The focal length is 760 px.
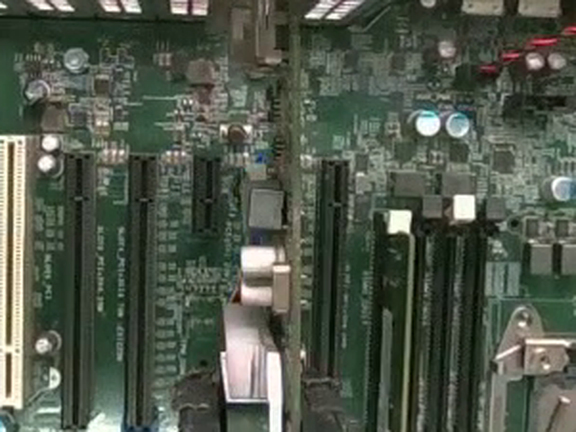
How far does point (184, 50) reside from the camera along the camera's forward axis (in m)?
0.238

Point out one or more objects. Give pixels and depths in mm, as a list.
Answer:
- mobo (557, 92): 255 mm
- gpu (249, 379): 139 mm

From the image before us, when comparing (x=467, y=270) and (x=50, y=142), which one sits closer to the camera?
(x=50, y=142)

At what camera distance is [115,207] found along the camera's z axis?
239 mm

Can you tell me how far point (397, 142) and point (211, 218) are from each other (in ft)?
0.217

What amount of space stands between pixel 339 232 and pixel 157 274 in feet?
0.197

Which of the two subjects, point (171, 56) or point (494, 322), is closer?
point (171, 56)

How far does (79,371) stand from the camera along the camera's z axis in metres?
0.236

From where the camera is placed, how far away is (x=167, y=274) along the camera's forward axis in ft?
0.799

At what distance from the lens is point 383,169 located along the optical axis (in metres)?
0.250

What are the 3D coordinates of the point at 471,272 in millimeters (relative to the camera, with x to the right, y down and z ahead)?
(59, 18, 253)

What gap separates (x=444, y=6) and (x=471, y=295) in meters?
0.094

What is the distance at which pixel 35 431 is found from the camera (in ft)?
0.791

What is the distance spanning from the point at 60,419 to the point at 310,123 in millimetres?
126

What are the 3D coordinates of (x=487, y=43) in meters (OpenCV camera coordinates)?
(0.064, -0.057, 0.250)

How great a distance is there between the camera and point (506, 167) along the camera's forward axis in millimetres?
256

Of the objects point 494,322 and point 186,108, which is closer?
point 186,108

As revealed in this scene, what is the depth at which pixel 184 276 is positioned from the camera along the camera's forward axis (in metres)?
0.244
